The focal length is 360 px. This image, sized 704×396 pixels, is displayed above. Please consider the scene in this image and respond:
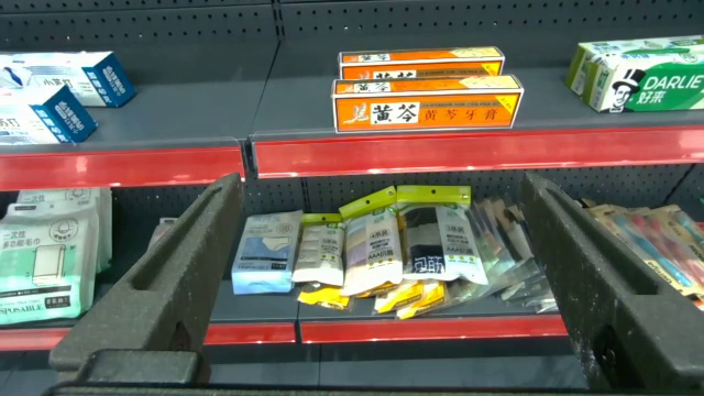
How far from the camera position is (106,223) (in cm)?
78.0

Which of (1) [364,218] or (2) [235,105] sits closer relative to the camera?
(2) [235,105]

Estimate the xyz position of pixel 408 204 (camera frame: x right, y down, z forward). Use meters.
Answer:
(0.124, 0.011, 0.771)

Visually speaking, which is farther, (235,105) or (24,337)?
(24,337)

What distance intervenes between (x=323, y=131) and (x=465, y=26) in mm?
377

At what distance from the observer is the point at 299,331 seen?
69.4 cm

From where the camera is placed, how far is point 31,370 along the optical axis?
0.967 meters

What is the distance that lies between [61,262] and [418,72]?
29.74 inches

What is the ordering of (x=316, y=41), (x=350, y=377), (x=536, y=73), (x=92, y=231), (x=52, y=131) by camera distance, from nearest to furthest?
(x=52, y=131) → (x=536, y=73) → (x=316, y=41) → (x=92, y=231) → (x=350, y=377)

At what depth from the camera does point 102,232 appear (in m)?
0.773

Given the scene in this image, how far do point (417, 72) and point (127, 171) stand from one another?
13.17 inches

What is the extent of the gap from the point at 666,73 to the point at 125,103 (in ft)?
2.035

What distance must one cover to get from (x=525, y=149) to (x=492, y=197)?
0.497m

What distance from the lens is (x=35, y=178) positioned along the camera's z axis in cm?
38.5

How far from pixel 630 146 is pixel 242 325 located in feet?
2.182

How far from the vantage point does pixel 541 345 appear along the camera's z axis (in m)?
0.947

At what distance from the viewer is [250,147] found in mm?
385

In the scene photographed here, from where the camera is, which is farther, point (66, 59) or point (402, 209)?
point (402, 209)

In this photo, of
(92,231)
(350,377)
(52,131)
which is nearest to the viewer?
(52,131)

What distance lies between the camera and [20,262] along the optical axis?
0.698m

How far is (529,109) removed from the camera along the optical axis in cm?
40.0

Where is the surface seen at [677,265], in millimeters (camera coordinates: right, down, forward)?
(699, 142, 770)

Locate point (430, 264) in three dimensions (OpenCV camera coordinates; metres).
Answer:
(0.144, 0.117, 0.647)
